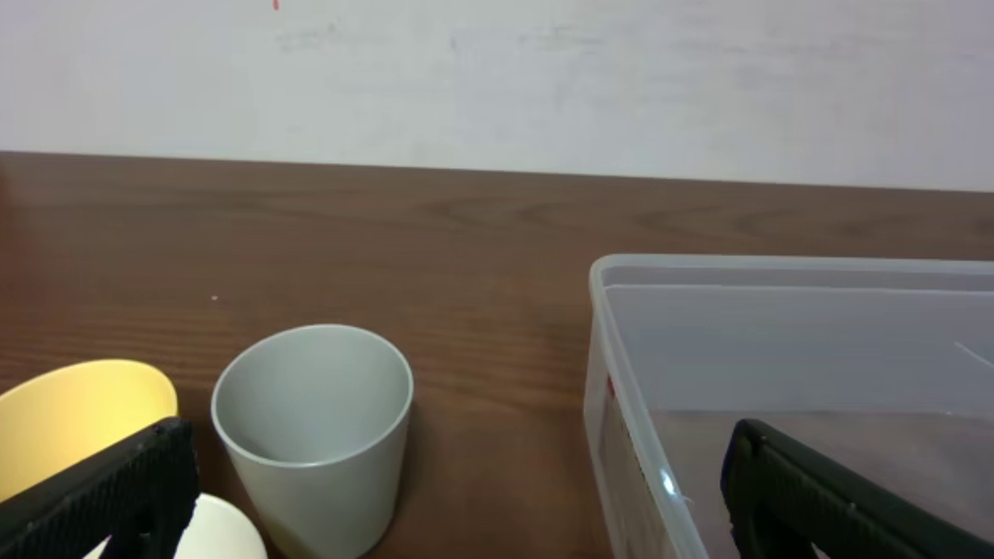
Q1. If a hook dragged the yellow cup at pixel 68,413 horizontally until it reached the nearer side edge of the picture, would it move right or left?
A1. Left

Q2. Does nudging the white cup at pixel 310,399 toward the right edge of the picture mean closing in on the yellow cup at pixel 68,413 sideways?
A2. No

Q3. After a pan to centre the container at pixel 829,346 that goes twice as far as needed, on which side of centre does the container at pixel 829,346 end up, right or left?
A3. Left

